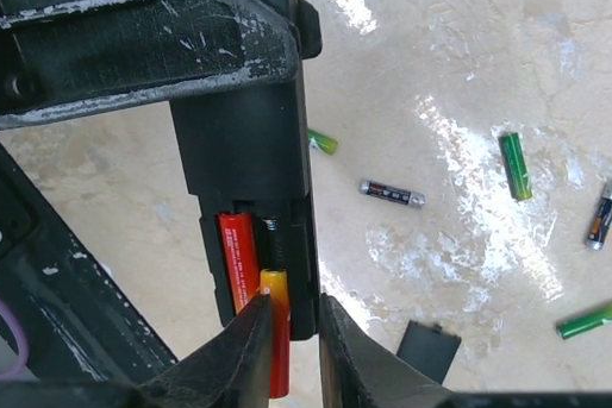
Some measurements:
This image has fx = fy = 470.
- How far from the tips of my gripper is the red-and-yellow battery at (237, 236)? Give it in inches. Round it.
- I estimate 1 in.
